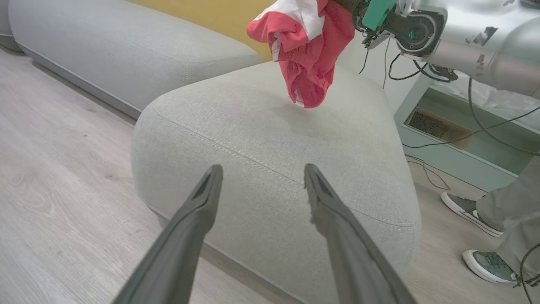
Input: Estimate the camera's range to the seat near (274, 139). Use cm. Answer in a sentence.
Output: I'd estimate 35.4 centimeters.
Input: The held garment near (310, 54) — depth, in cm? Answer in a sentence.
Output: The camera is 33.7 centimeters from the held garment near (310, 54).
Input: For my depth test, please say which of point (41, 241) and point (297, 242) is the farther object. Answer in a sentence.
Output: Point (41, 241) is farther.
Input: For this image, determine the depth of point (198, 34). Use cm. Tell me briefly.
Output: About 86.0 centimeters.
Input: Which would the camera see as farther away: point (424, 178) or point (230, 80)? Answer in a sentence.
Output: It's point (424, 178).
Input: how far between the seat near (274, 139) and the held garment near (310, 54)
Use cm. Answer in a sentence.
Output: It comes to 15.2 centimeters.
Input: Work out which of point (159, 213) and point (438, 289) is closer to the camera. Tell me briefly.
Output: Point (159, 213), I think.
